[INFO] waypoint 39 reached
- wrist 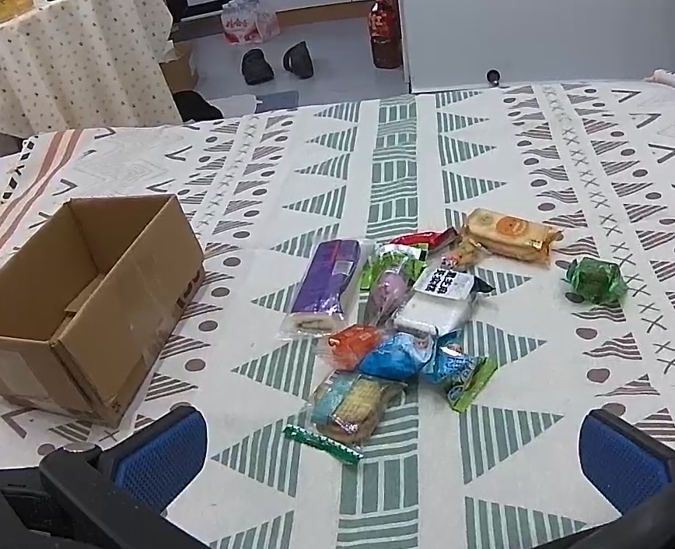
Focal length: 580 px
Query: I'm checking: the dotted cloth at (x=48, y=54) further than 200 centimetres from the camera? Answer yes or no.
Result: No.
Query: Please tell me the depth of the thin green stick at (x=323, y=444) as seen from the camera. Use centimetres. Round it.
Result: 40 centimetres.
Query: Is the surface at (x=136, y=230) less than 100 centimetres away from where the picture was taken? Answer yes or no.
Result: Yes.
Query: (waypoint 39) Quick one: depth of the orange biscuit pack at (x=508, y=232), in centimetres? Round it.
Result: 52 centimetres.
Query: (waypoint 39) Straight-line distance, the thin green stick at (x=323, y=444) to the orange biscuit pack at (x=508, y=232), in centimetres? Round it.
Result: 26 centimetres.
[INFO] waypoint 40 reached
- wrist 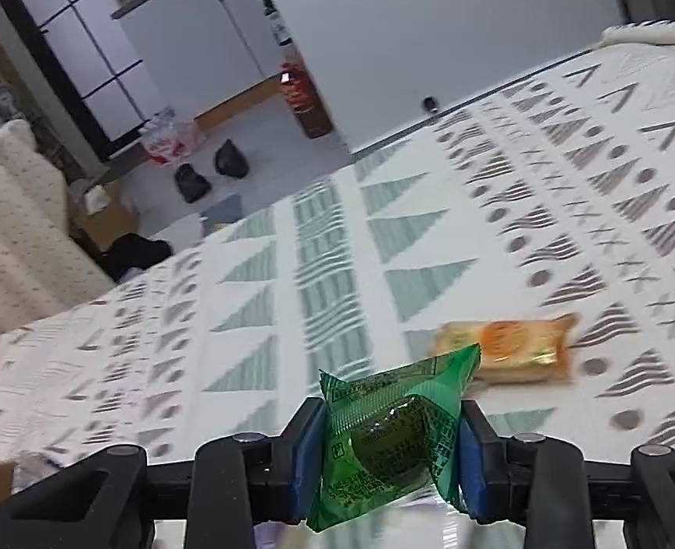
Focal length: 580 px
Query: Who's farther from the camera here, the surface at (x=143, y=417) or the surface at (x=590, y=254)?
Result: The surface at (x=143, y=417).
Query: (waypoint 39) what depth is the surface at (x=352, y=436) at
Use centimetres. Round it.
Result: 39 centimetres.
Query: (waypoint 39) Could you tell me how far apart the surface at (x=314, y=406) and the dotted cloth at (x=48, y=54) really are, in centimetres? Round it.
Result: 94 centimetres.
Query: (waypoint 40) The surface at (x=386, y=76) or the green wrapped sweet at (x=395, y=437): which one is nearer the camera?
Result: The green wrapped sweet at (x=395, y=437).
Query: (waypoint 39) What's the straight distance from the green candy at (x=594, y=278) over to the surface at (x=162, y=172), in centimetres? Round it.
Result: 62 centimetres.
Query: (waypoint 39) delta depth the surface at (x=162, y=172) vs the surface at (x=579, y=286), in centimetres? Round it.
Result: 37 centimetres.
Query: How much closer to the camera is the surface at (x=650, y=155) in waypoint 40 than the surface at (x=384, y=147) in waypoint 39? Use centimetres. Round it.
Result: 31 centimetres.
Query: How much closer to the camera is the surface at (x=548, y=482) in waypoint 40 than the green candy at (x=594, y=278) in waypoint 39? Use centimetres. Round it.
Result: 36 centimetres.
